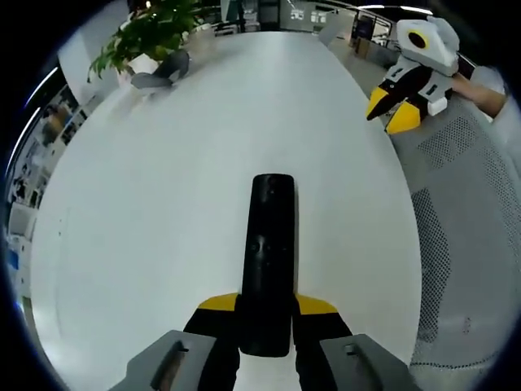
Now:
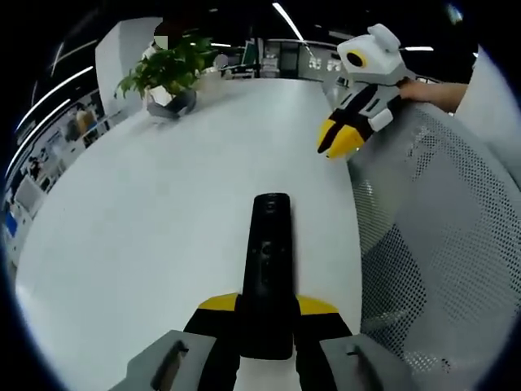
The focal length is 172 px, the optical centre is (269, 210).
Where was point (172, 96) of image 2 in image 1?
[159, 62]
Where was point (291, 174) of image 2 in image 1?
[345, 149]
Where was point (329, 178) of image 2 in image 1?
[379, 154]
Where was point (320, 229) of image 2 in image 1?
[388, 214]
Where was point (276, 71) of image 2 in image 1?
[256, 24]
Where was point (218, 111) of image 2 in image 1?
[219, 70]
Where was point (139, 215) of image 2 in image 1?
[169, 224]
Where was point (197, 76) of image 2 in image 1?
[184, 39]
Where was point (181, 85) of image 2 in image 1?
[168, 48]
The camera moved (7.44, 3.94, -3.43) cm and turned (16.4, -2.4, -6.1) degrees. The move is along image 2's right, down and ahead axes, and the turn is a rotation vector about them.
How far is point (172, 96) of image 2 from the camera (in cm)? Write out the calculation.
In image 1: (159, 62)
Lens distortion: too large to triangulate
Estimated depth ≈ 41.7 cm
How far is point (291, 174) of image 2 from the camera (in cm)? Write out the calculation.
In image 1: (345, 149)
Lens distortion: too large to triangulate
Estimated depth ≈ 22.5 cm
